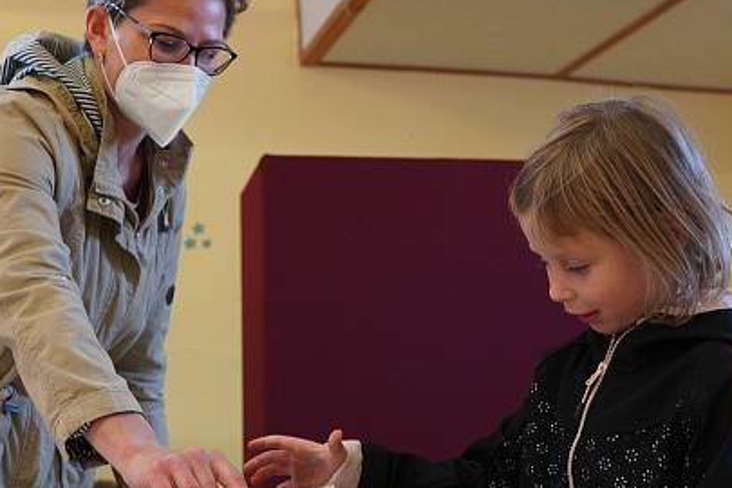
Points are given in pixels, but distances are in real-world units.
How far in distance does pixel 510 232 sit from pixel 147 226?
0.80 m

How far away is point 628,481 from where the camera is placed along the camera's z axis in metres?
1.04

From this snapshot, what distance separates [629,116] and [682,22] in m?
3.09

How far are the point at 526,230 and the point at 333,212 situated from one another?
910mm

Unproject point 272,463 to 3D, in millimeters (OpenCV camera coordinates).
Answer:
(-94, 221, 1233)

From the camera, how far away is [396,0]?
3723mm

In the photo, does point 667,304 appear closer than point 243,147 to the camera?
Yes

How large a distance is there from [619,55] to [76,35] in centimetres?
184

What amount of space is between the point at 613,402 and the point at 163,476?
1.37ft

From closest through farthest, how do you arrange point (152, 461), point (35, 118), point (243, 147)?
point (152, 461) < point (35, 118) < point (243, 147)

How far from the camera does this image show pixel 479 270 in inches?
81.6

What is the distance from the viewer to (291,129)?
4284 mm

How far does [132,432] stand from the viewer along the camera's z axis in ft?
3.33

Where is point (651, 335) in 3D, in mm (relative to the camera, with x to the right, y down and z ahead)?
(249, 80, 1089)

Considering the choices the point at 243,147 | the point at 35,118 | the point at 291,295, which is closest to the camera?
the point at 35,118

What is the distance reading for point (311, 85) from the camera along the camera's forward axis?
4.34 meters

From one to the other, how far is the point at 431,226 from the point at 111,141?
0.77 metres

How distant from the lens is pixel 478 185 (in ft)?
6.82

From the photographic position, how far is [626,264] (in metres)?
1.07

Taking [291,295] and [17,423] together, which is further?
[291,295]

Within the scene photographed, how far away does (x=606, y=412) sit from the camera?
1.10 metres

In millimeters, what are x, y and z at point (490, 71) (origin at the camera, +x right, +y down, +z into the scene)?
(448, -620, 4547)
